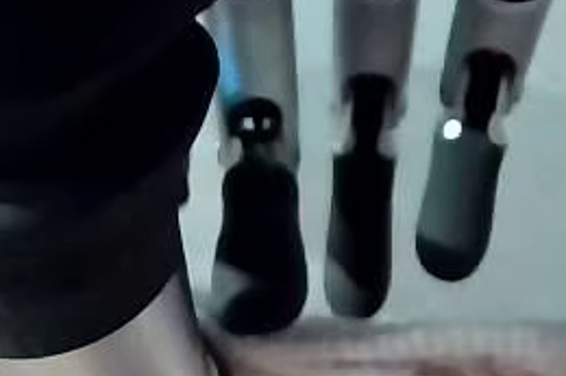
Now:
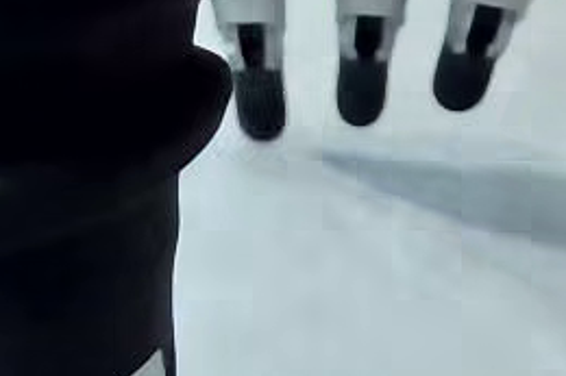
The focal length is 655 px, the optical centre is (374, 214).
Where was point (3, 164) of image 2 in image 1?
on the gripper
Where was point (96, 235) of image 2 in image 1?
on the gripper
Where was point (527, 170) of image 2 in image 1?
out of view
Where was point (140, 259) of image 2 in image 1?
on the gripper
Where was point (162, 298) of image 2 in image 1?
on the gripper
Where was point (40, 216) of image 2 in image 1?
on the gripper
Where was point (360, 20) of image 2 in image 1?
on the gripper
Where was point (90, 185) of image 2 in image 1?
on the gripper
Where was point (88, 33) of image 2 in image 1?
on the gripper
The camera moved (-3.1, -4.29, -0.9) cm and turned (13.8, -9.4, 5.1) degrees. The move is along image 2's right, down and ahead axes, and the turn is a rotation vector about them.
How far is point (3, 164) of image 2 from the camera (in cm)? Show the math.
Match in image 1: it moves with the camera, so can't triangulate
Depth by eye ≈ 5.2 cm
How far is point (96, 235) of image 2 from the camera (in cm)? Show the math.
Match in image 1: it moves with the camera, so can't triangulate
Depth by eye ≈ 6.2 cm
